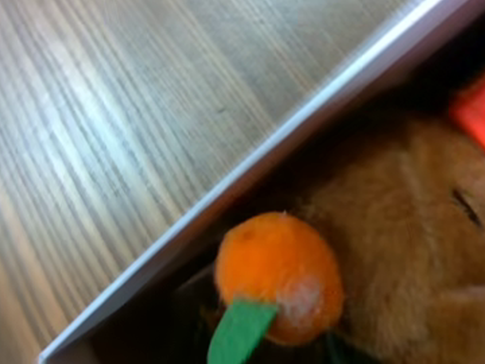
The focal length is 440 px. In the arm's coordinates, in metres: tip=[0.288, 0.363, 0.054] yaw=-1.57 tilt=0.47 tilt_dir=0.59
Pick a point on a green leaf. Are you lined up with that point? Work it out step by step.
Green leaf: pixel (241, 329)
Going straight down, the gripper lands at: (271, 339)
Offset right in the picture ≈ 0.002 m
Offset up in the picture ≈ 0.011 m
Picture right, in the arm's axes = (cos(yaw), sin(yaw)) = (cos(-1.57), sin(-1.57)) = (0.001, -1.000)
Picture up, in the arm's axes = (-sin(yaw), cos(yaw)) = (1.000, 0.001)
Move = offset right · picture right + offset up · picture up = 0.002 · (0.001, -1.000) + 0.011 · (1.000, 0.001) = (0.011, -0.002) m
New position = tip + move = (0.288, 0.363) + (0.011, -0.002) = (0.299, 0.361) m
Length of the move = √(0.011² + (-0.002)²) = 0.011 m
Lined up (within 0.02 m)? 0.011 < 0.02, so yes
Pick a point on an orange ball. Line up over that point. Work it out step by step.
Orange ball: pixel (278, 268)
Going straight down, the gripper lands at: (271, 339)
Offset right in the picture ≈ 0.007 m
Offset up in the picture ≈ 0.021 m
Picture right, in the arm's axes = (cos(yaw), sin(yaw)) = (cos(-1.57), sin(-1.57)) = (0.001, -1.000)
Picture up, in the arm's axes = (-sin(yaw), cos(yaw)) = (1.000, 0.001)
Move = offset right · picture right + offset up · picture up = 0.007 · (0.001, -1.000) + 0.021 · (1.000, 0.001) = (0.021, -0.007) m
New position = tip + move = (0.288, 0.363) + (0.021, -0.007) = (0.309, 0.356) m
Length of the move = √(0.021² + (-0.007)²) = 0.022 m
Already lined up (within 0.02 m)? 0.022 ≥ 0.02, so no
